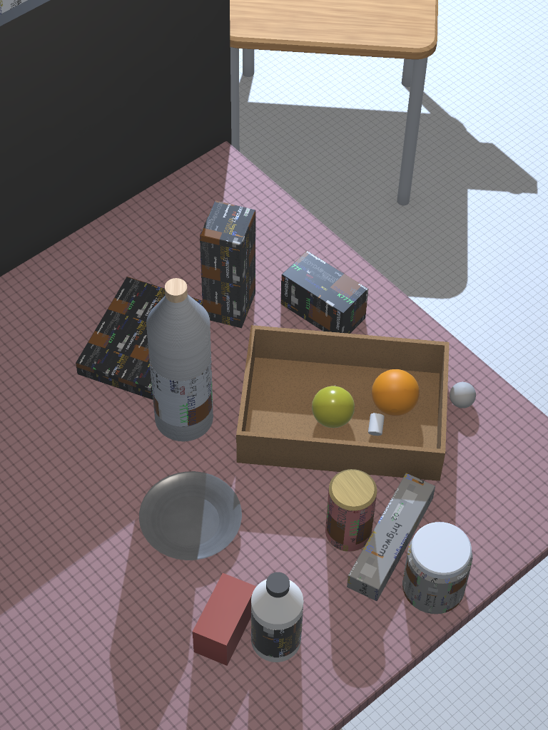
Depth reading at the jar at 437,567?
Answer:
The distance between the lens and the jar at 437,567 is 1.97 m.
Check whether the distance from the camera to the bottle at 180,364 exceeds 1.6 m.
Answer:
Yes
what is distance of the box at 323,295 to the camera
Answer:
The scene depth at the box at 323,295 is 2.30 m.
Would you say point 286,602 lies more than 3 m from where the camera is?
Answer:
No
